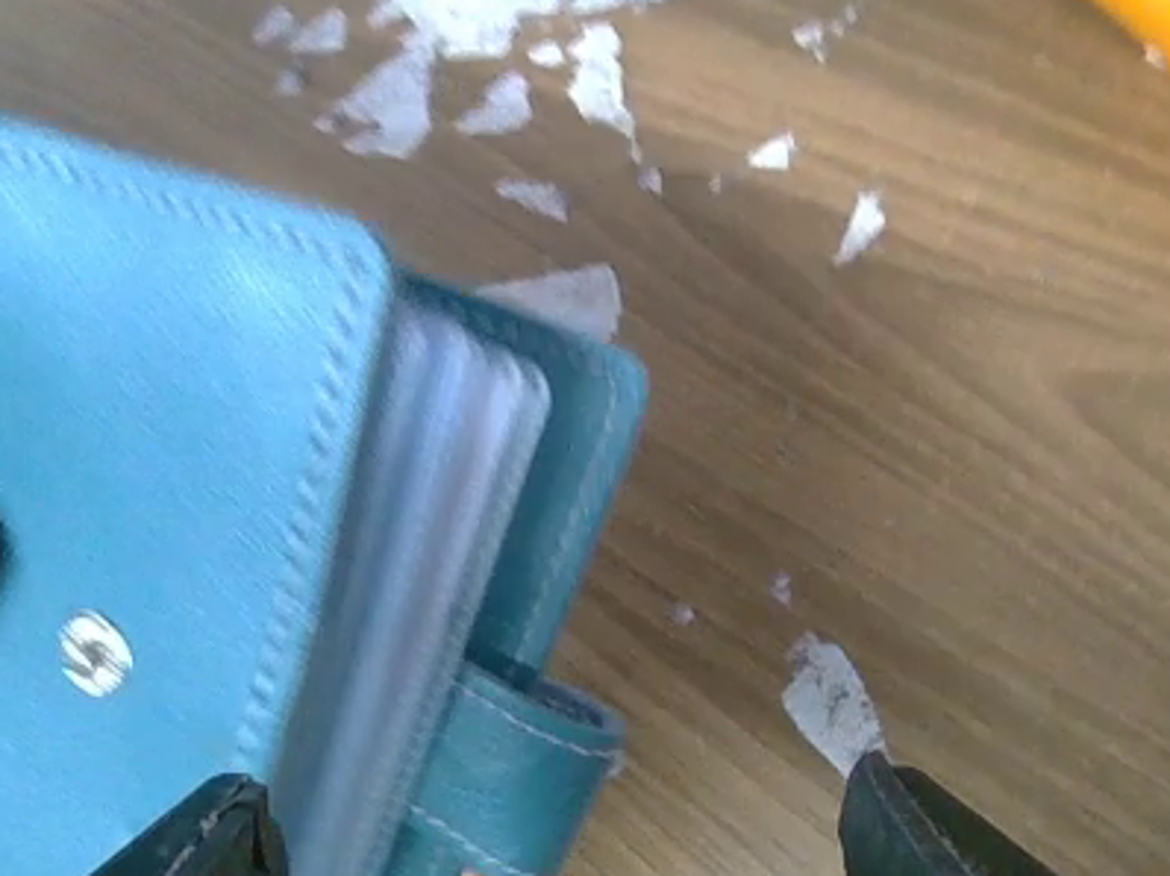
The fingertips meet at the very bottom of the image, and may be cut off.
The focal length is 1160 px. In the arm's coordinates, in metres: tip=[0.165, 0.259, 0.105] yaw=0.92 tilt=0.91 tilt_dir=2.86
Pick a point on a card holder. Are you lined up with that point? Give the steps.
Card holder: at (148, 348)
Going straight down, the gripper lands at: (826, 857)
Error right in the image: about -0.039 m
Error up in the image: about 0.047 m
Image right, in the arm's axes = (cos(yaw), sin(yaw)) = (cos(0.92), sin(0.92)) = (0.606, 0.796)
Image up, in the arm's axes = (-sin(yaw), cos(yaw)) = (-0.796, 0.606)
Move = error right * image right + error up * image up = -0.039 * (0.606, 0.796) + 0.047 * (-0.796, 0.606) = (-0.061, -0.003) m
Target = tip + move = (0.165, 0.259) + (-0.061, -0.003) = (0.104, 0.256) m
Distance to move = sqrt((-0.061)^2 + (-0.003)^2) = 0.061 m
Lined up (within 0.02 m)? 0.061 >= 0.02, so no
